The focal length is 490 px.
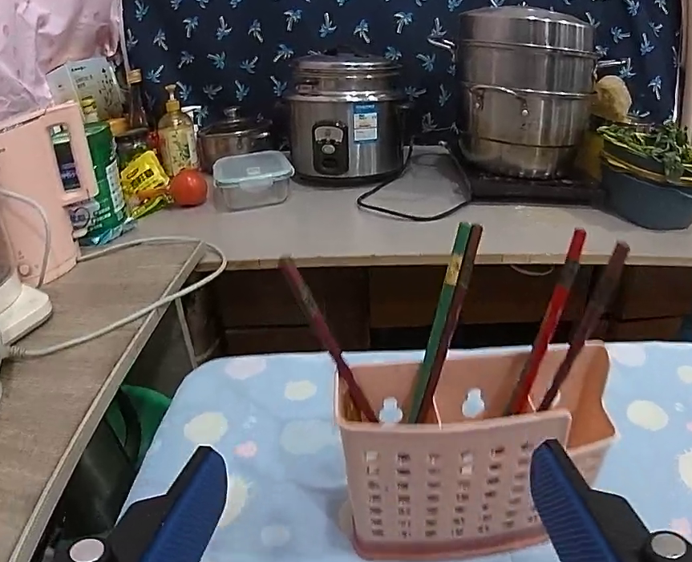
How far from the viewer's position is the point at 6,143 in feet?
1.75

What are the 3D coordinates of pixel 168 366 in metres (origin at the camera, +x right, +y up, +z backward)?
(-0.300, -0.140, -0.785)

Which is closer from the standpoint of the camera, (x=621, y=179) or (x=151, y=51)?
(x=621, y=179)

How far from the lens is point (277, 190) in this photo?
0.91 meters

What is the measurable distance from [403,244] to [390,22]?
65.2 cm

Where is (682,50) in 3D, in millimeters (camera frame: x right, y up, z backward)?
(825, 600, -923)

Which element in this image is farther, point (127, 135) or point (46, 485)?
point (127, 135)

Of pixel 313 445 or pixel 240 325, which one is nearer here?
pixel 313 445

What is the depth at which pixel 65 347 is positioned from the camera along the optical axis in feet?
1.59

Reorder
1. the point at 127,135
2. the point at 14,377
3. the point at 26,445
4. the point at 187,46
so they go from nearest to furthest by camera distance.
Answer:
the point at 26,445 < the point at 14,377 < the point at 127,135 < the point at 187,46

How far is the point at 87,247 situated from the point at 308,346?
1.468 ft

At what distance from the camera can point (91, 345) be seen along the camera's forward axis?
0.49 m

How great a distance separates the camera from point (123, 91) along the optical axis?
3.805 ft

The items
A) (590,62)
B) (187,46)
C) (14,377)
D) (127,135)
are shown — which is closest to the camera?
(14,377)

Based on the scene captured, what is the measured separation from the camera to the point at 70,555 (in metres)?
0.07

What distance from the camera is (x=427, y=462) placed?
0.27 metres

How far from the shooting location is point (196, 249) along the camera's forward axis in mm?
696

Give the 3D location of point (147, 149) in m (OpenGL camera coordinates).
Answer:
(-0.430, 0.287, -0.980)

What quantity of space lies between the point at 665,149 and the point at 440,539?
0.74 m

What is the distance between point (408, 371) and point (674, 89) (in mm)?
1149

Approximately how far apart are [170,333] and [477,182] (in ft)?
1.98

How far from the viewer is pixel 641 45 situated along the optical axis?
953 mm

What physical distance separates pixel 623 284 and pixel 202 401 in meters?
0.78
